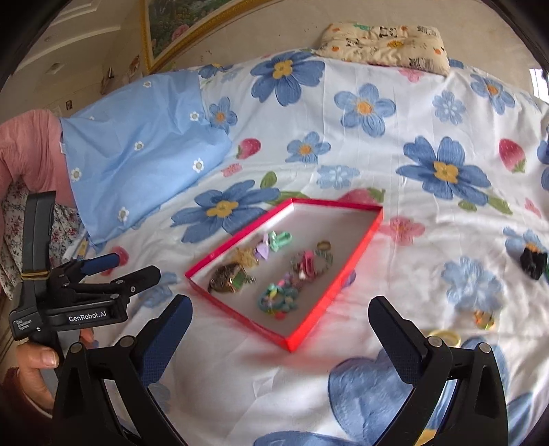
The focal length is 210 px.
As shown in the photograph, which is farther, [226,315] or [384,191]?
[384,191]

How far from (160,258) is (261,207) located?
254 millimetres

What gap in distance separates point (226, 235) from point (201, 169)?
1.339 feet

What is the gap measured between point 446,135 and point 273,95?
22.39 inches

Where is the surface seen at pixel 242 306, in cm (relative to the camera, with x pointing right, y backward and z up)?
(-4.7, -25.8, -9.2)

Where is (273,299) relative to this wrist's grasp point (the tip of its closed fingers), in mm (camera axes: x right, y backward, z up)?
(-7, -123, -43)

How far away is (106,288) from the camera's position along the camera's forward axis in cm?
13.2

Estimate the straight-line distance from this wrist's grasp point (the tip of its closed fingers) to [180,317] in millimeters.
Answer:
63

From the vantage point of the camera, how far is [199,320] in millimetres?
220

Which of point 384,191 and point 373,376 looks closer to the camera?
point 373,376

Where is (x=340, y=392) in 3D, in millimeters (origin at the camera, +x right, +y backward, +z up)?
(49, -128, -126)

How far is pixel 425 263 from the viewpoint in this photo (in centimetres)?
24.5

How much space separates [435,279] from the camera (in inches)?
8.56

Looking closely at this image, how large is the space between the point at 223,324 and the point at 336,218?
0.279m

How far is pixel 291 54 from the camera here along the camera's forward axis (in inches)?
20.85

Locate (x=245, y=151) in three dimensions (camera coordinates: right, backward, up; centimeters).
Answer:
(-12.6, -75.3, 31.7)

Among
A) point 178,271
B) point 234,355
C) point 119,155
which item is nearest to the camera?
point 234,355

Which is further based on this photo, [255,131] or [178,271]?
[255,131]

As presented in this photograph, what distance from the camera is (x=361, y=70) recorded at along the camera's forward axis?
444 mm

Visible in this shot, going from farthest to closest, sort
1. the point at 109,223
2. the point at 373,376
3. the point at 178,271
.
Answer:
the point at 109,223
the point at 178,271
the point at 373,376

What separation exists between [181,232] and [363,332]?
0.434 m

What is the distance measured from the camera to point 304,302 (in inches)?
9.32

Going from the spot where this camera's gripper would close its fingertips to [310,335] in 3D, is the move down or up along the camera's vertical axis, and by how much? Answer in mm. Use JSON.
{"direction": "down", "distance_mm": 66}

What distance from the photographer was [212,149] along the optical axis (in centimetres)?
72.5

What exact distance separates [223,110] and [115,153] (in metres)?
0.465

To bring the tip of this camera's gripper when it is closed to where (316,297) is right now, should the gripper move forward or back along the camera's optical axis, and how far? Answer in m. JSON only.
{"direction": "forward", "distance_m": 0.110}

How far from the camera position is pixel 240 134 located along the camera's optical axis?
0.759 m
